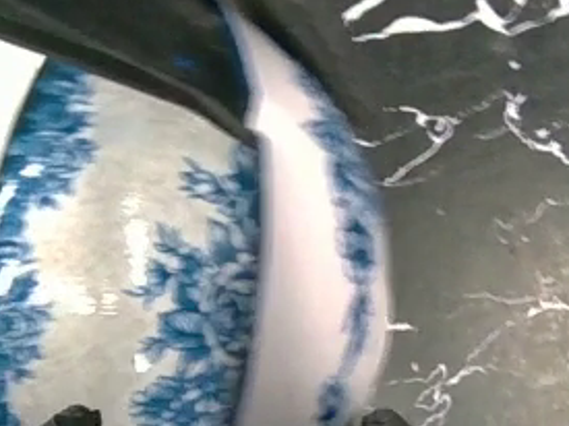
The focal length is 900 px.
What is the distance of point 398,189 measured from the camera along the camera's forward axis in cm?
39.9

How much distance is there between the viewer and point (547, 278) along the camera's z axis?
0.39 metres

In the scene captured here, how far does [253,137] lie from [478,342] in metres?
0.28

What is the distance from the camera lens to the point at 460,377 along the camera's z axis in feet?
1.27

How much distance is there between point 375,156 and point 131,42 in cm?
28.1

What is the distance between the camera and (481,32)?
15.81 inches

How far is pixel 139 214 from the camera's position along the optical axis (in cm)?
21.0

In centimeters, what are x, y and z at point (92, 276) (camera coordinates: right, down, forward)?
(-4.6, 1.5, 21.2)

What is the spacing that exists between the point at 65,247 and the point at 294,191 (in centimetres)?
10.1

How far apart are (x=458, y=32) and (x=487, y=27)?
0.041 feet

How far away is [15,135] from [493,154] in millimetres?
246

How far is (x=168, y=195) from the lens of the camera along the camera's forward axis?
207 mm

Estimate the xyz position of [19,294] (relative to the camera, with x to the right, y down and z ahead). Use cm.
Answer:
(-6.1, 1.9, 20.6)

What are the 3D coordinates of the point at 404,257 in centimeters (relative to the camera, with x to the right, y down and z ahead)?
(5.2, 2.0, 39.5)

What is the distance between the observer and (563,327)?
38.2cm

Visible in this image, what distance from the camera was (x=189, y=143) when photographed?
0.20 metres

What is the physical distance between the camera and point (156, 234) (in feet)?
0.69

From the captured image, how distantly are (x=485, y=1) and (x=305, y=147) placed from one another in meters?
0.30
